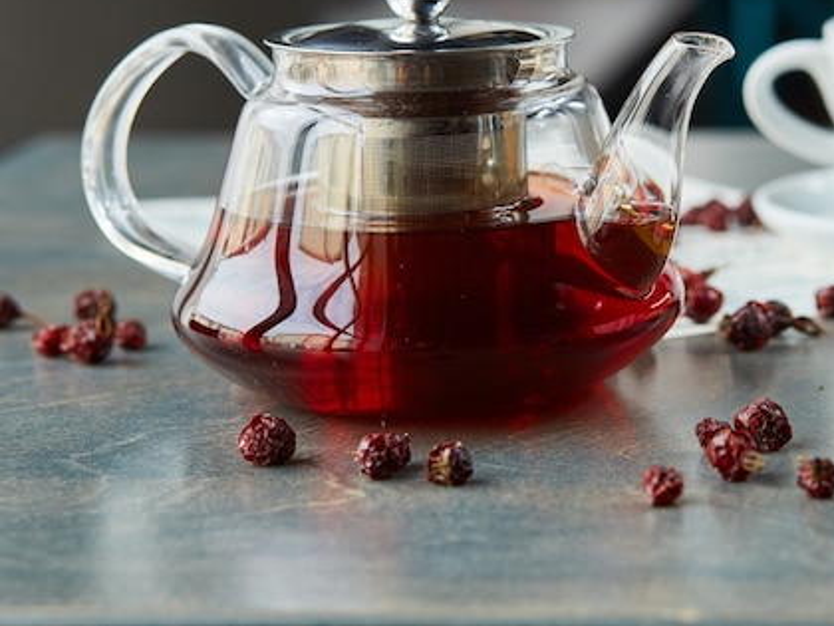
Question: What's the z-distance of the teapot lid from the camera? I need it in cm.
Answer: 83.6

